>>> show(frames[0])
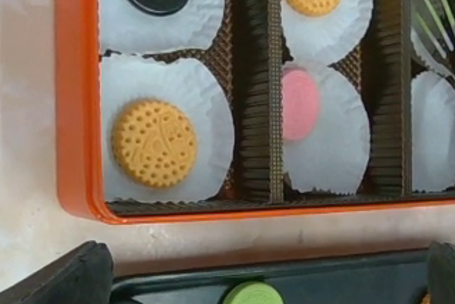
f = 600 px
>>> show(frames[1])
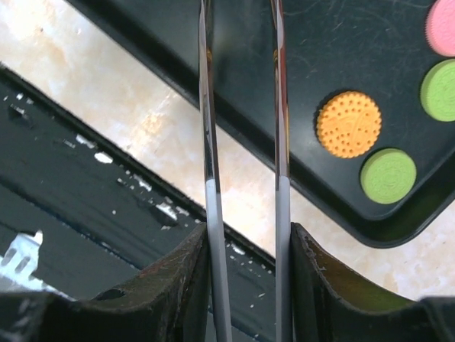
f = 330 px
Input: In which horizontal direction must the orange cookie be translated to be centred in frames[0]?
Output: Right.
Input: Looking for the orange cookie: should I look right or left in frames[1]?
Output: Right.
